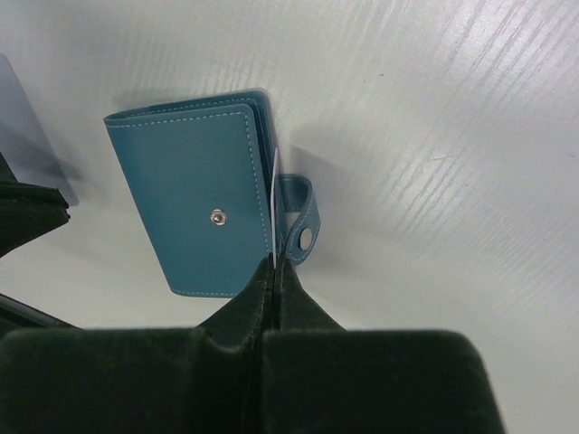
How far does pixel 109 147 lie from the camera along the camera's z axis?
0.19m

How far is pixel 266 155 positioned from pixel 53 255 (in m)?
0.18

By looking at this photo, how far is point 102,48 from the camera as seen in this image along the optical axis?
16.3cm

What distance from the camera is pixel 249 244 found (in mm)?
181

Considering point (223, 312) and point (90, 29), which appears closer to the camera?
point (223, 312)

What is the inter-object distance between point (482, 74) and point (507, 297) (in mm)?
119

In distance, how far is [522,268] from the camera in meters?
0.18

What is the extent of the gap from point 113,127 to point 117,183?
0.148 feet

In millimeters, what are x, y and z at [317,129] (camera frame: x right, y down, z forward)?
(12, -41, 164)

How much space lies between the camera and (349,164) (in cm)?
17.0

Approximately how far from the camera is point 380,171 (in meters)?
0.17

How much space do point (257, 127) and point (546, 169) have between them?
0.13 m

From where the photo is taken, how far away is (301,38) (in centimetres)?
14.6

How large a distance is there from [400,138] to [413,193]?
2.8 cm

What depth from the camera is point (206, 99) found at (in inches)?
6.44

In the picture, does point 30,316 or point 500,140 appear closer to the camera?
point 500,140

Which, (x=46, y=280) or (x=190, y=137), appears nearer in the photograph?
(x=190, y=137)

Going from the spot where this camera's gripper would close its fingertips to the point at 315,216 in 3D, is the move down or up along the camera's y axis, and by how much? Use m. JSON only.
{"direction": "up", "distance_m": 0.021}

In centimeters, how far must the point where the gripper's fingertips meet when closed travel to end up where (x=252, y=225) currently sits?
3.3

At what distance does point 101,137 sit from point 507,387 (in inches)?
11.17

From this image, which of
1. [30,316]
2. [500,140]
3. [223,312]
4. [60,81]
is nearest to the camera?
[223,312]

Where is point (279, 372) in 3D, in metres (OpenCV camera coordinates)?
(-0.001, 0.014, 0.032)

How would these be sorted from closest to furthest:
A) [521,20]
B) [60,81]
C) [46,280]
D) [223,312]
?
[223,312] → [521,20] → [60,81] → [46,280]

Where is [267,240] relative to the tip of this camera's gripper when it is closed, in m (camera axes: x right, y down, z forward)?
(-0.006, -0.009, 0.026)

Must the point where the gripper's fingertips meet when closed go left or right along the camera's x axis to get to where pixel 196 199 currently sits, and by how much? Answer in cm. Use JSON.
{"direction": "left", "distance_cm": 4.1}

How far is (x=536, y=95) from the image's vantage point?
141 mm

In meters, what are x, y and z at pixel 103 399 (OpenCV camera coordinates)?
(-0.016, 0.016, 0.030)
